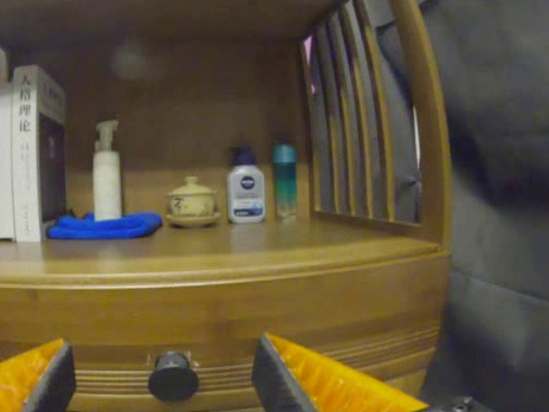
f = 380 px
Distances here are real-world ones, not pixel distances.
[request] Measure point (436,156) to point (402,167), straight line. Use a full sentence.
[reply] The segment joining point (436,156) and point (402,167) has a length of 761mm.
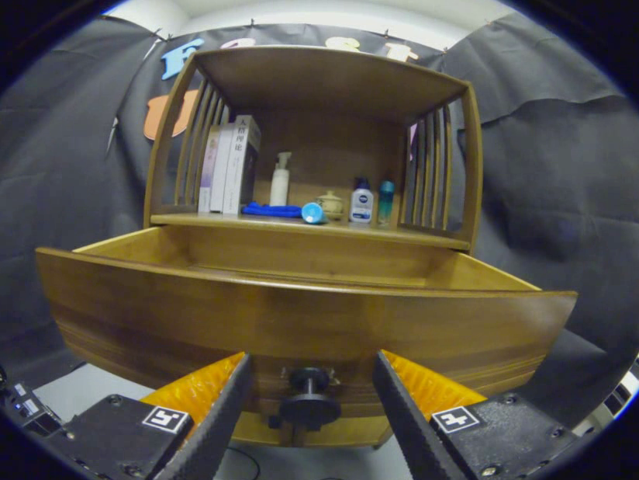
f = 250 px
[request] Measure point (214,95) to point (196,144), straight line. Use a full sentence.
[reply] The segment joining point (214,95) and point (196,144) has a length of 173mm.
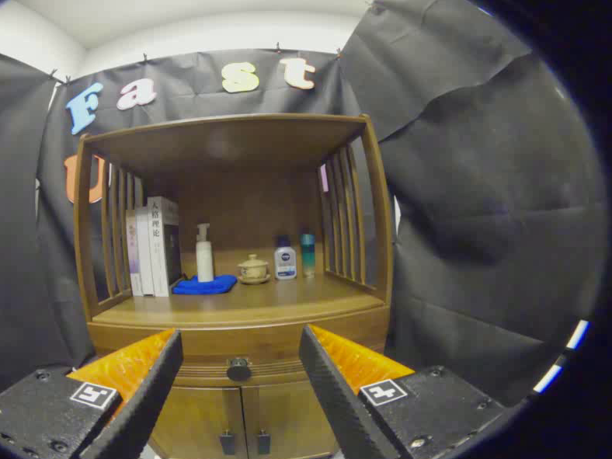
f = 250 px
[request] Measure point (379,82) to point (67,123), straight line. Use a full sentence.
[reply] The segment joining point (379,82) and point (67,123) has a length of 1663mm.
